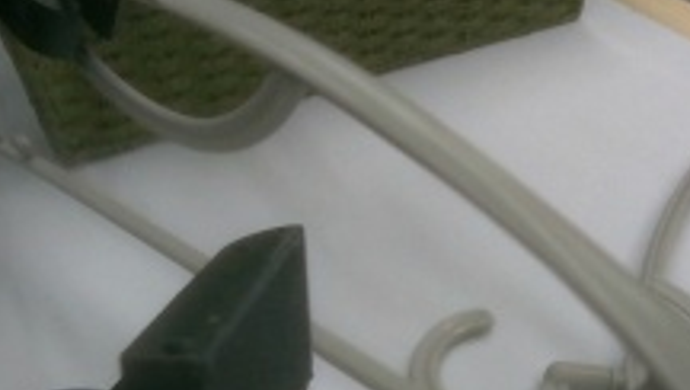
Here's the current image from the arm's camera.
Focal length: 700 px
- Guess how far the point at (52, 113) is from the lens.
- ~38.3 cm.
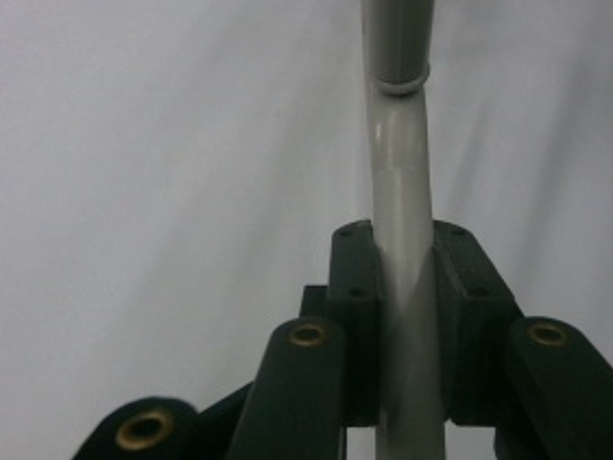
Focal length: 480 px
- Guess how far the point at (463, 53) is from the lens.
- ~25.2 cm.
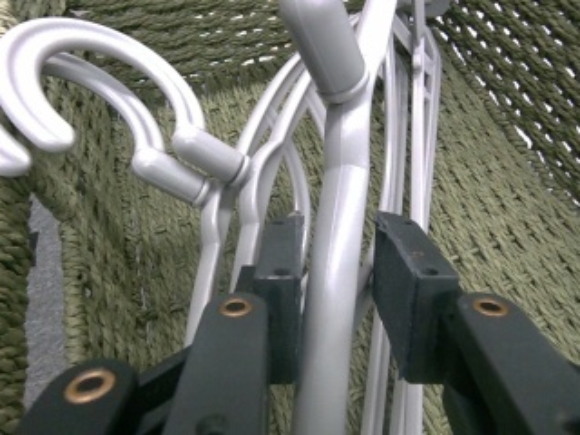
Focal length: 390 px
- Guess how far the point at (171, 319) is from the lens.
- ~20.8 cm.
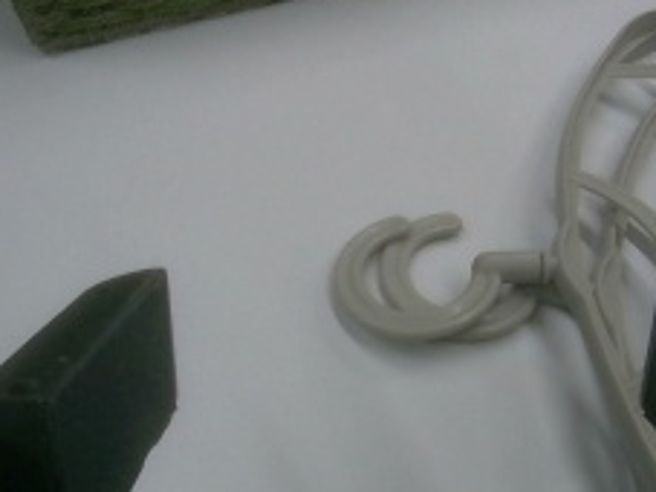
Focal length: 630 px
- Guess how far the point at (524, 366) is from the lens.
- ~22.9 cm.
